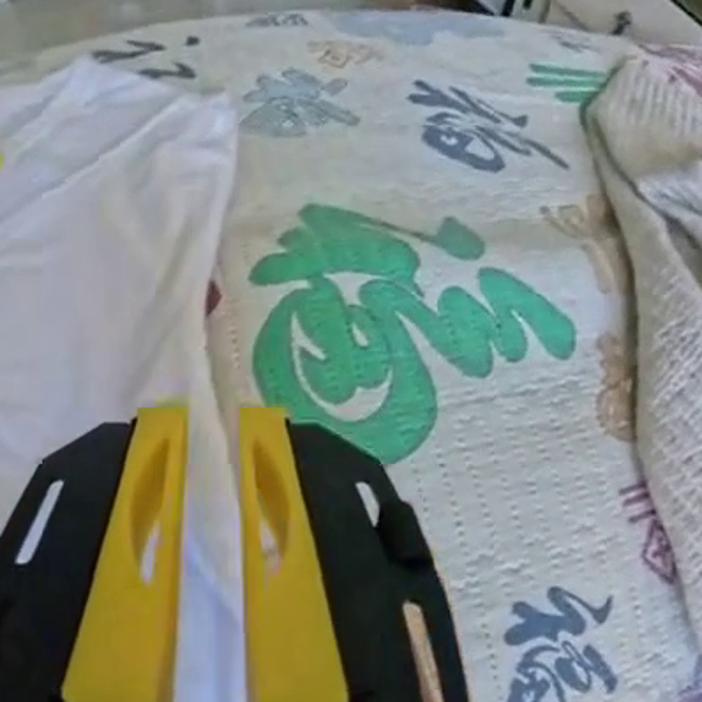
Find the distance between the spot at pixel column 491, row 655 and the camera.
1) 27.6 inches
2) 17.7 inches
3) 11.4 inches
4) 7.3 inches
4
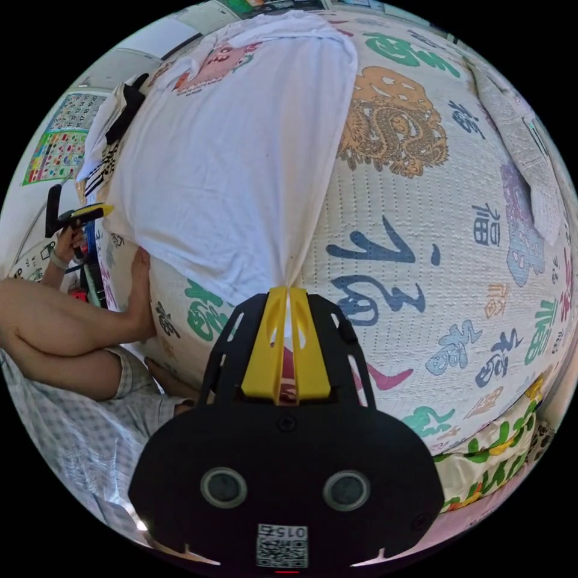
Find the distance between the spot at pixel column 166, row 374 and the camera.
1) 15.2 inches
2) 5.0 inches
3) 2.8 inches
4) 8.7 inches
1
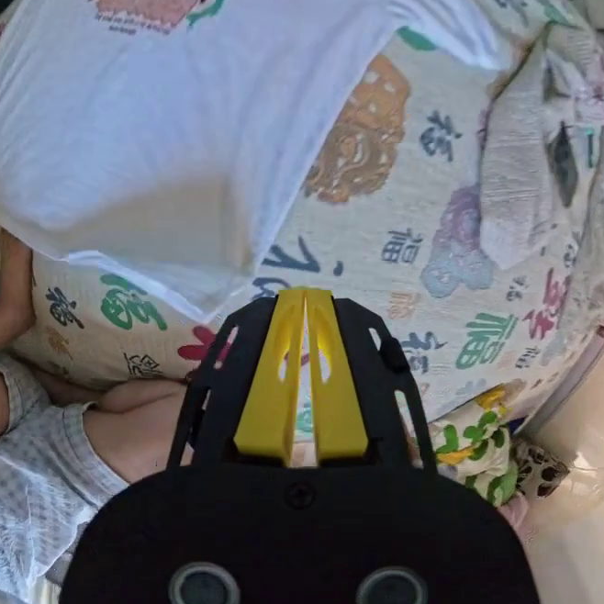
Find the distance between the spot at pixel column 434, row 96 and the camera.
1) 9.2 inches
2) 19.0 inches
1
